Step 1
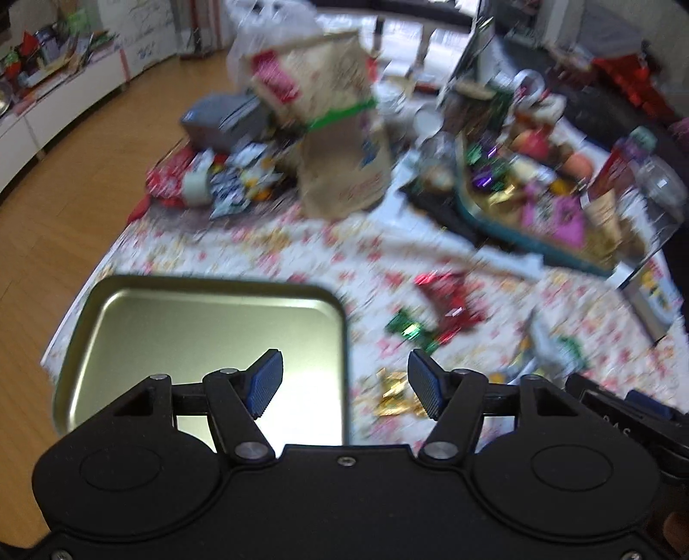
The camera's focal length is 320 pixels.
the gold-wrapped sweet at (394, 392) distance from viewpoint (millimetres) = 295
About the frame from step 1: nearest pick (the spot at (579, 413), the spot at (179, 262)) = spot at (579, 413)
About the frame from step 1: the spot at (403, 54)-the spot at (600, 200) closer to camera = spot at (600, 200)
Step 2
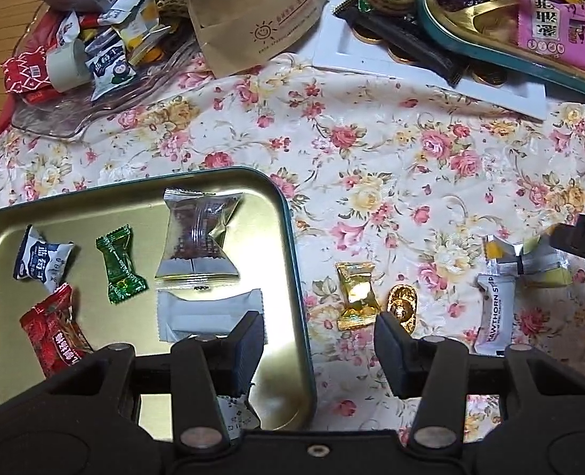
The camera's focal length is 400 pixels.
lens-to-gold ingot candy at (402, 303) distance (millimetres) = 281
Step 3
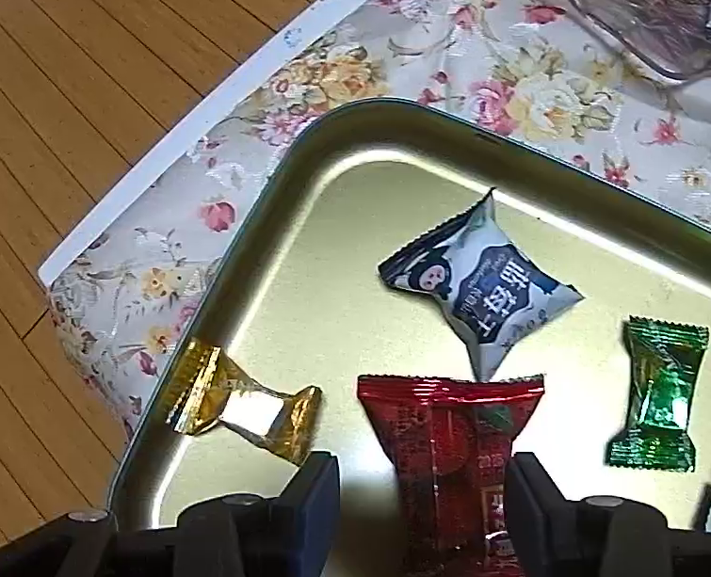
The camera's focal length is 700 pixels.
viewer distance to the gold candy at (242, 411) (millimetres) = 249
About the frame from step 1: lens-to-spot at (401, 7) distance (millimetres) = 1477
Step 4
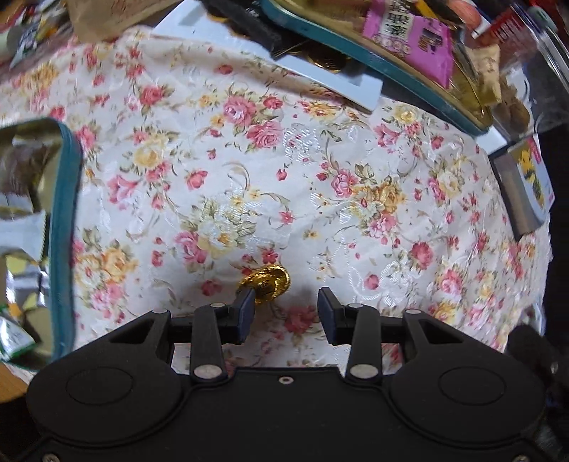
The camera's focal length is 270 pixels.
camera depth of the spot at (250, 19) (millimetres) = 183
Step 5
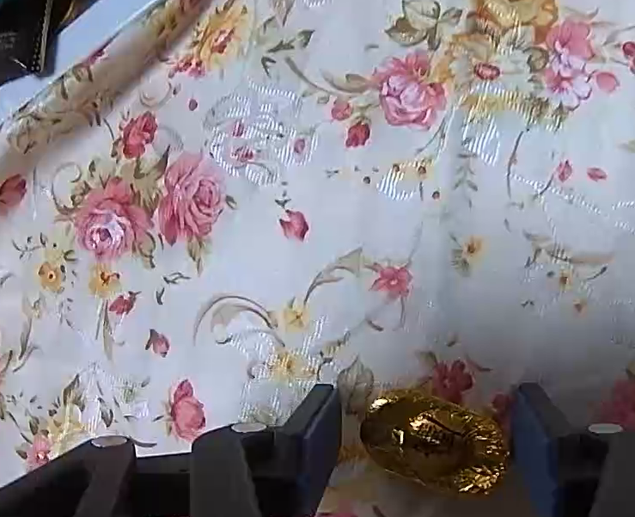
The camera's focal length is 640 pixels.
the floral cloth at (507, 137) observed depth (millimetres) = 175
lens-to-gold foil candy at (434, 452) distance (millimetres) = 162
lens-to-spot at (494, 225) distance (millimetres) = 172
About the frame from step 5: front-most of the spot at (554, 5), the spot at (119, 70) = spot at (554, 5)
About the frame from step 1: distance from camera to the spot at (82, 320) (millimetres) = 269
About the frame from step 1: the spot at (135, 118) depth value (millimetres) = 1151
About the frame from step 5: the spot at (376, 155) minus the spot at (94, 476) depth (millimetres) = 95
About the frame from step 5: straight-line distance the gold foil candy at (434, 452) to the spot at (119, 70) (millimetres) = 157
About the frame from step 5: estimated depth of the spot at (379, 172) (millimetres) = 183
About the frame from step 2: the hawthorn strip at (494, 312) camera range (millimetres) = 270
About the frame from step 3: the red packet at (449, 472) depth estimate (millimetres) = 218
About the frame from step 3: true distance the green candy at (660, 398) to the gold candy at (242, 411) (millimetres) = 152
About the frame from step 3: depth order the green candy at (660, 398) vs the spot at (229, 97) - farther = spot at (229, 97)
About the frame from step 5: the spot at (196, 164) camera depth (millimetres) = 198
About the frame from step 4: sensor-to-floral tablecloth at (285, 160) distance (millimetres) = 206
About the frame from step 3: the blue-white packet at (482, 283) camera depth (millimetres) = 242
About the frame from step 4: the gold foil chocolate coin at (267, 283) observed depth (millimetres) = 185
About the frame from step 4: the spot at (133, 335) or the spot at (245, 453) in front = spot at (245, 453)
